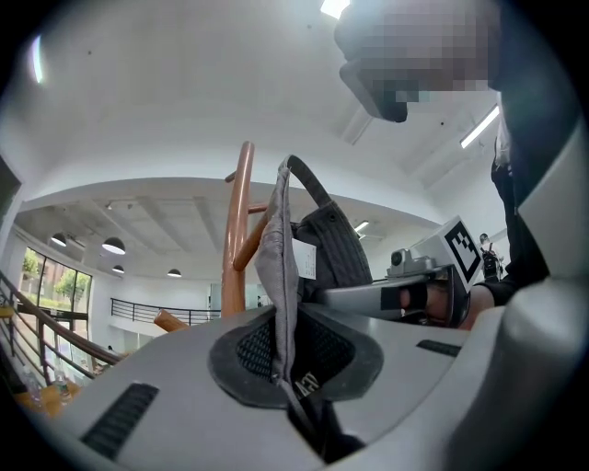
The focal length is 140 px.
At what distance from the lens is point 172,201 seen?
277.2 cm

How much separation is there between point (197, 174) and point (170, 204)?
318.2cm

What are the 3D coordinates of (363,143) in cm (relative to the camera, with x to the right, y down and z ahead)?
(118.3, -159.7, 193.3)

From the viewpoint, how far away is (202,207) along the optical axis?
321.2cm

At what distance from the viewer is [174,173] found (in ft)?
2.561

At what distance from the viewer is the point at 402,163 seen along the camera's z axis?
224.5 cm

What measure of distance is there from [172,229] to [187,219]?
98.6 centimetres

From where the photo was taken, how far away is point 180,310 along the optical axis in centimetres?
477.8

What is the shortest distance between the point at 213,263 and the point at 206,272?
53.5 cm

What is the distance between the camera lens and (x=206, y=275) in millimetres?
5809

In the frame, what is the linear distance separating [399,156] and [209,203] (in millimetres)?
4392

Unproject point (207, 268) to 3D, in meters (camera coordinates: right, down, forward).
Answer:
(-3.999, 1.440, 5.868)

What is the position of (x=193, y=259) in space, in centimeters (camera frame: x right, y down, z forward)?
(-459.6, 103.8, 563.4)

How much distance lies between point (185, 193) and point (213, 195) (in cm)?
23.1

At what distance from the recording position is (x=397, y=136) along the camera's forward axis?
1772 millimetres

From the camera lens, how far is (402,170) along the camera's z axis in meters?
2.290

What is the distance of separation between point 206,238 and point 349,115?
544.3 centimetres

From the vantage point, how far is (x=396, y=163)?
2.213m
